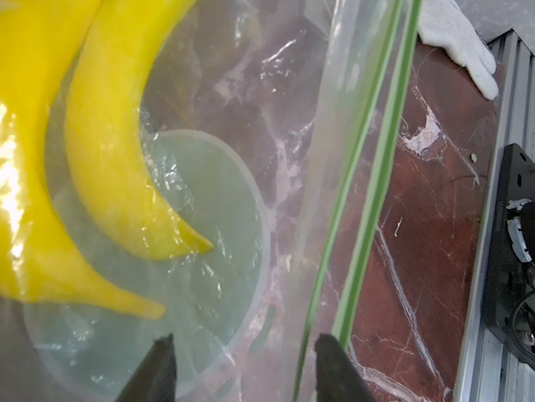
**Would choosing the green zip strip @ (348, 304) be an error if the request was for whichever of the green zip strip @ (348, 304) and the white glove @ (447, 31) is further right in the image?**
yes

**Taking rightward in the camera view as positive, is the sideways position of the white glove @ (447, 31) minus that of the gripper negative or positive?**
positive

